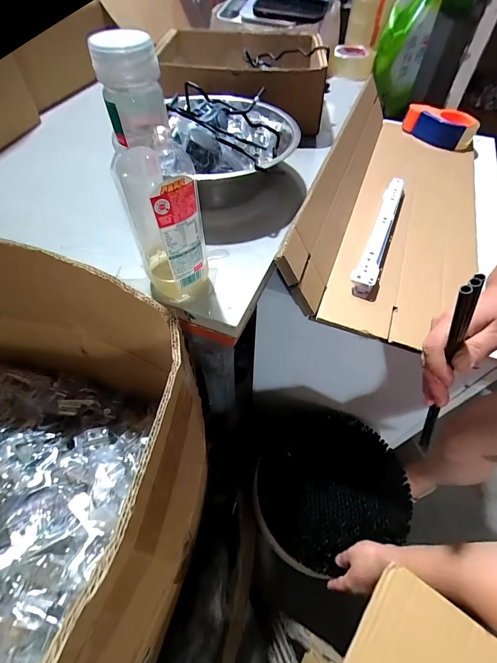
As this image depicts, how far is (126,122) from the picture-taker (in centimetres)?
24.1

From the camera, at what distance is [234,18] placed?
2.712 ft

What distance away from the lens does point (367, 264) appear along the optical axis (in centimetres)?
45.1

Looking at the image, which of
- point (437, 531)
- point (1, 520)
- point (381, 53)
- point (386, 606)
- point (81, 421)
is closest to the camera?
point (386, 606)

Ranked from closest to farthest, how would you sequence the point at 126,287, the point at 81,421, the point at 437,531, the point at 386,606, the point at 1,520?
the point at 126,287, the point at 386,606, the point at 1,520, the point at 81,421, the point at 437,531

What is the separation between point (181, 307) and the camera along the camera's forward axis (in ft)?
1.11

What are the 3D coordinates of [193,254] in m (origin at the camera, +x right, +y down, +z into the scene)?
(-0.054, -0.075, 0.307)

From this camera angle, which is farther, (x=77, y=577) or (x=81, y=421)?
(x=81, y=421)

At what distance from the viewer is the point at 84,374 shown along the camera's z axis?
0.54 m

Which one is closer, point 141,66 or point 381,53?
point 141,66

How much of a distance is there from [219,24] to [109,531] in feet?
3.90

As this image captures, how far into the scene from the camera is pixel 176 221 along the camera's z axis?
267 millimetres

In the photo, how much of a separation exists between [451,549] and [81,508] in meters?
0.46

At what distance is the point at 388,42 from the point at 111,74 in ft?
2.78

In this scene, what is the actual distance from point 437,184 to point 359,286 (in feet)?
1.25

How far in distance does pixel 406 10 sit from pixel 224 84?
52.1 centimetres

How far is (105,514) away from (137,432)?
0.10m

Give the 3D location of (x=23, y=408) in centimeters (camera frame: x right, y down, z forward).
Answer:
(-35.2, 12.0, 48.9)

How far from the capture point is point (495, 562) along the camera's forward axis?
330 mm

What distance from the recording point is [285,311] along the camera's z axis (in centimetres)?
50.4

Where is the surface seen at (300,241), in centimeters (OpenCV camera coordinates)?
(6.7, -11.6, 40.2)

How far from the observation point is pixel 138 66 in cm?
19.2

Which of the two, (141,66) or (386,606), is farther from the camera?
(386,606)
